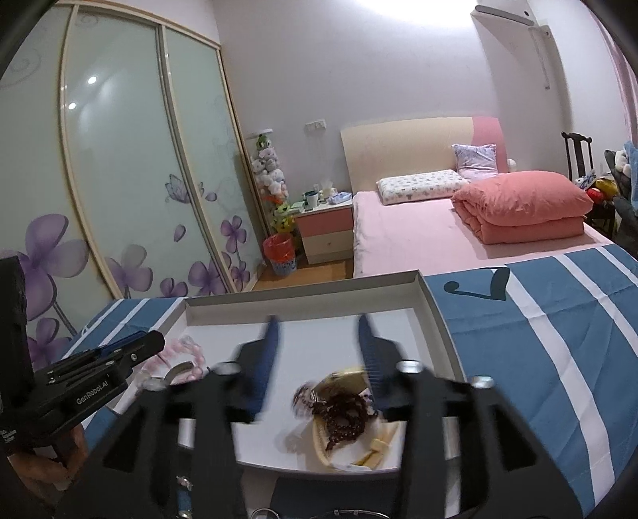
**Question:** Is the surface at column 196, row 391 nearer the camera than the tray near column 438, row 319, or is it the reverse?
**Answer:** surface at column 196, row 391

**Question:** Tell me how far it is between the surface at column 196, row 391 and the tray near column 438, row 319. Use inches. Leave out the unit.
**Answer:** 7.7

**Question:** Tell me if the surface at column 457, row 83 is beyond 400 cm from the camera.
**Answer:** No.

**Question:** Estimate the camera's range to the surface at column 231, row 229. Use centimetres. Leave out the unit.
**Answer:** 175.4

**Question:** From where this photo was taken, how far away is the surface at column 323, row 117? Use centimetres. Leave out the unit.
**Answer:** 182.3

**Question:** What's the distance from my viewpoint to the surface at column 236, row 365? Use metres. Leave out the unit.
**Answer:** 0.079

